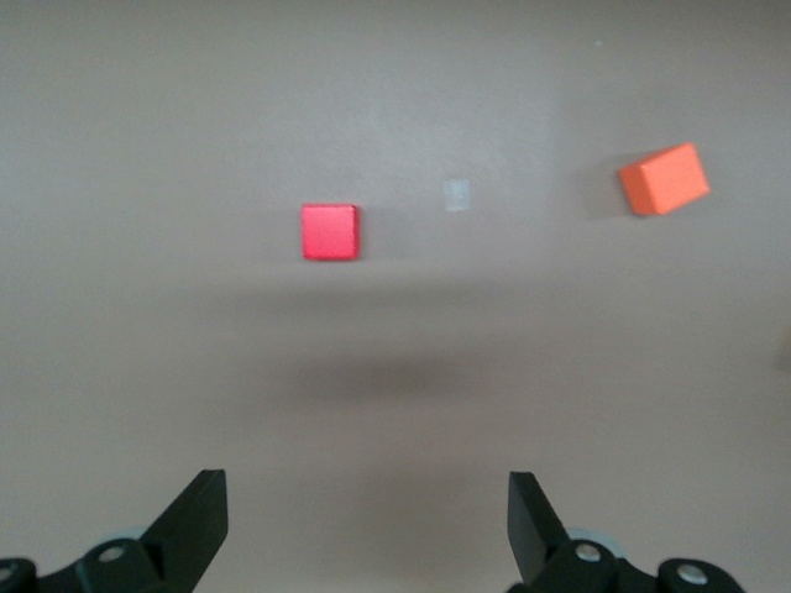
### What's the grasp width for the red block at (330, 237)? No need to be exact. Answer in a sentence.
Width-wise, the red block at (330, 237) comes in at 5 cm.

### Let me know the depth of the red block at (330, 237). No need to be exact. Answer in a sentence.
Looking through the camera, the red block at (330, 237) is about 44 cm away.

